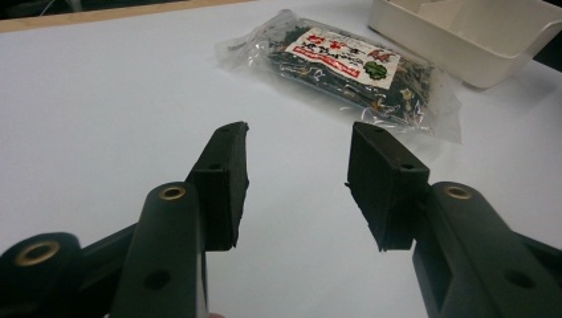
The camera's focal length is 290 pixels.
Between the spot at pixel (106, 146) and the spot at pixel (492, 301), the one more in the foreground is the spot at pixel (492, 301).
In terms of distance to the camera, between the spot at pixel (469, 13) and the spot at pixel (199, 114) the larger belongs to the spot at pixel (469, 13).
The camera sees the spot at pixel (184, 207) at a depth of 0.07 m.
Checking the spot at pixel (493, 219) against the spot at pixel (294, 247), the farther from the camera turns out to be the spot at pixel (294, 247).
Going straight from the spot at pixel (294, 247) to the spot at pixel (469, 13) covers 0.50 m.
The Euclidean distance from the spot at pixel (199, 114) to the spot at pixel (492, 301) measures 0.25 m.
